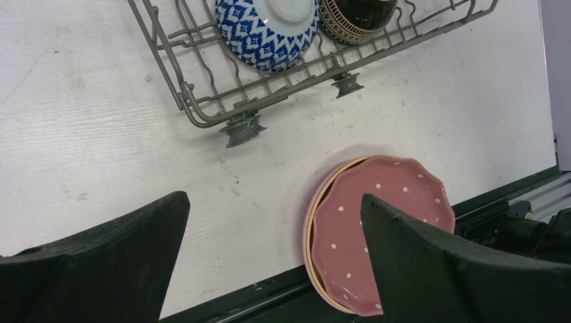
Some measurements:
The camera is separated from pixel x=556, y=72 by 583 millimeters.
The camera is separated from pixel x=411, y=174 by 368 millimeters.
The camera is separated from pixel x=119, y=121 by 277 millimeters.
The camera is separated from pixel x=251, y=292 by 333 millimeters.
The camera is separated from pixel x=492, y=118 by 514 millimeters.
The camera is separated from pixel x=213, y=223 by 314 millimeters.
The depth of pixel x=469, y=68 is 489 millimeters.
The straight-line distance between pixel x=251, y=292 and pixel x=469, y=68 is 494 millimeters.
